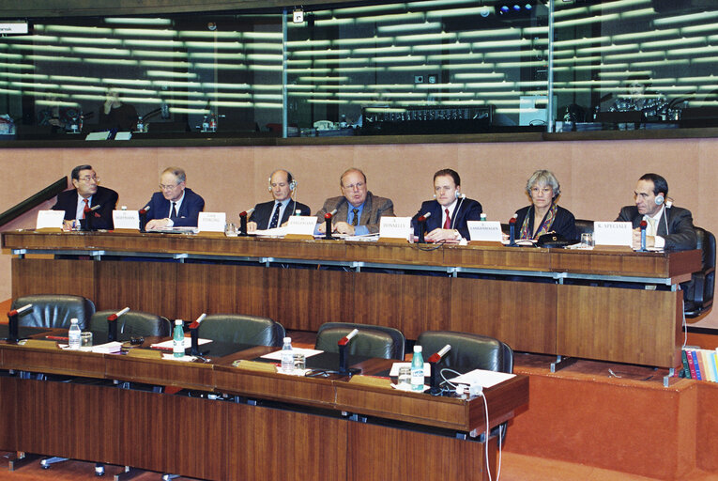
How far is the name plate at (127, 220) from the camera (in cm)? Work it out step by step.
Endpoints: (112, 220), (139, 220)
True span ≈ 18.6 cm
Apparent span = 139 - 112 = 27 px
Focal length ≈ 780 px
Distance = focal length * true span / apparent span = 780 * 18.6 / 27 = 537.3 cm
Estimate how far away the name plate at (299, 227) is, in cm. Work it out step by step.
Endpoints: (285, 226), (316, 226)
True span ≈ 19.3 cm
Apparent span = 316 - 285 = 31 px
Distance = focal length * true span / apparent span = 780 * 19.3 / 31 = 485.6 cm
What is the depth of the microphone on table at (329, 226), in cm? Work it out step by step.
Endpoints: (330, 212), (328, 239)
True span ≈ 16.5 cm
Apparent span = sqrt((330 - 328)^2 + (239 - 212)^2) = 27 px
Distance = focal length * true span / apparent span = 780 * 16.5 / 27 = 476.7 cm
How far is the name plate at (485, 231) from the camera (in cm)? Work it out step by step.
Endpoints: (468, 231), (502, 232)
True span ≈ 18.5 cm
Apparent span = sqrt((502 - 468)^2 + (232 - 231)^2) = 34 px
Distance = focal length * true span / apparent span = 780 * 18.5 / 34 = 424.4 cm
